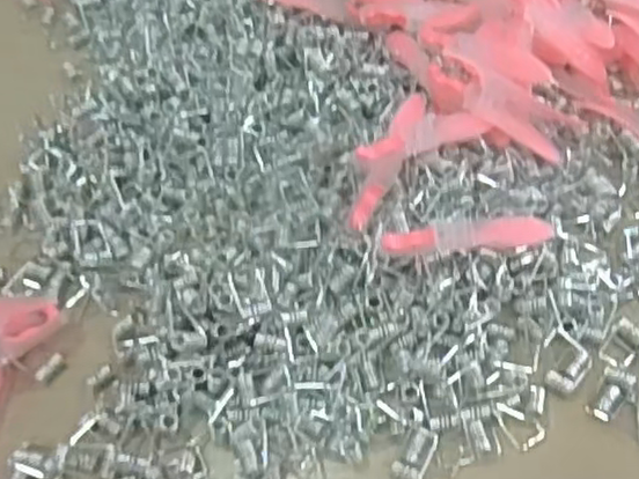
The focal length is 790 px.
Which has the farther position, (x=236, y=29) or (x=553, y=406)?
(x=236, y=29)

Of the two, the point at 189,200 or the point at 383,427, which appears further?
the point at 189,200

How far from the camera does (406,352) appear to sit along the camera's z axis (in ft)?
1.120

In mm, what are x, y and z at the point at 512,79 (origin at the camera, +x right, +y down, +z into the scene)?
(98, -80, 382)

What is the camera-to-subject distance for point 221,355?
1.166 ft

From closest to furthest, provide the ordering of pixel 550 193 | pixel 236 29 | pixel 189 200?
pixel 550 193, pixel 189 200, pixel 236 29

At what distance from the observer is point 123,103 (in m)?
0.443

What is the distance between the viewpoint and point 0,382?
37.9 cm

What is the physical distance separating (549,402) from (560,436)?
0.016 metres

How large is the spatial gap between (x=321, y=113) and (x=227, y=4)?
4.35 inches

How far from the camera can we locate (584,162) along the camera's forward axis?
378 mm

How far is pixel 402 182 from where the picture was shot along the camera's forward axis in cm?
37.8

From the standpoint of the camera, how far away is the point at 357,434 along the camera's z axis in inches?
12.95

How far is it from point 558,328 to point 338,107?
0.533 feet

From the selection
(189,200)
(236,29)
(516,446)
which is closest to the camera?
(516,446)

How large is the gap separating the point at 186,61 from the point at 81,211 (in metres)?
0.099

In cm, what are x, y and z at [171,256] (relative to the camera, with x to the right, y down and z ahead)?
(-6.5, 0.8, 39.0)

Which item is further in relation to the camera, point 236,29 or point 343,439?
point 236,29

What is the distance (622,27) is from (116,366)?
11.96 inches

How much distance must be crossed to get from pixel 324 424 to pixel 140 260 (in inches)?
4.88

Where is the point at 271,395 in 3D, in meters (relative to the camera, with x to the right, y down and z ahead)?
(-0.017, 0.065, 0.338)

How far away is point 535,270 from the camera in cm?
34.4

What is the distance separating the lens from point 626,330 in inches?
12.96
